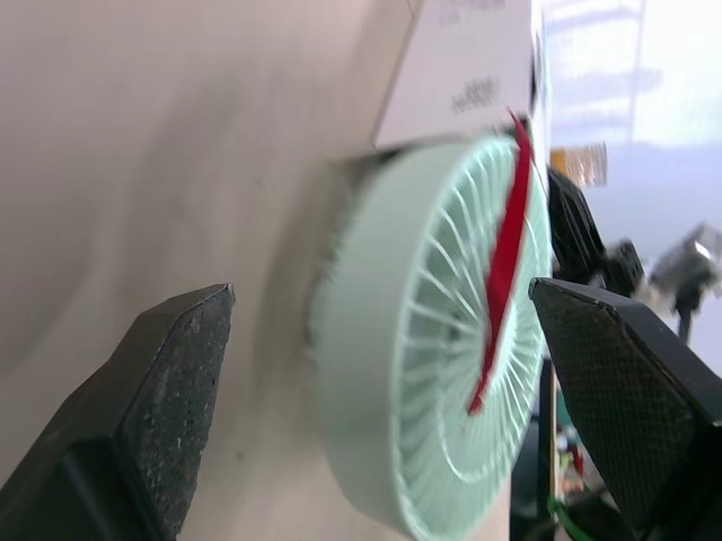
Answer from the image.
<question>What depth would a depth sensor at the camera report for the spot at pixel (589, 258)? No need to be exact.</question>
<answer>Around 13 inches.</answer>
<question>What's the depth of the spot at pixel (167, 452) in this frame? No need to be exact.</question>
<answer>Around 3 inches.</answer>
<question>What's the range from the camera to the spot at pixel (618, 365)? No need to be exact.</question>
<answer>Around 3 inches.</answer>
